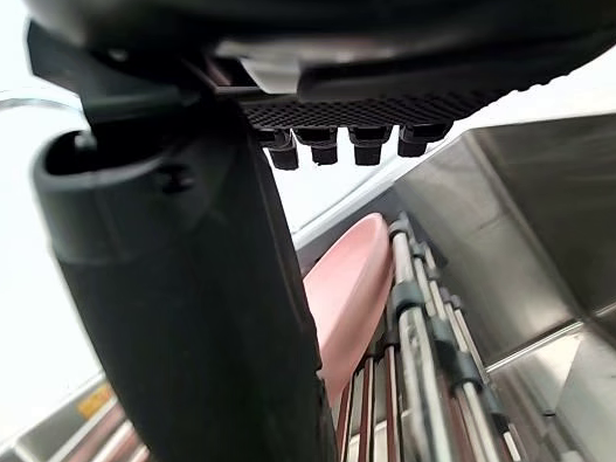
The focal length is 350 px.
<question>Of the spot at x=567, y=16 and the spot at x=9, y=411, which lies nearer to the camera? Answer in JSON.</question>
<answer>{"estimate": "spot at x=567, y=16"}</answer>
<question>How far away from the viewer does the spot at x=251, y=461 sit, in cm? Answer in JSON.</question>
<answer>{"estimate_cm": 6.1}</answer>
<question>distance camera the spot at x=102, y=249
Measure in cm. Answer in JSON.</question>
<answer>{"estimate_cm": 4.8}</answer>
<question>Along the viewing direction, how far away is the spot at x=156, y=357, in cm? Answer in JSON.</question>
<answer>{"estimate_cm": 5.3}</answer>
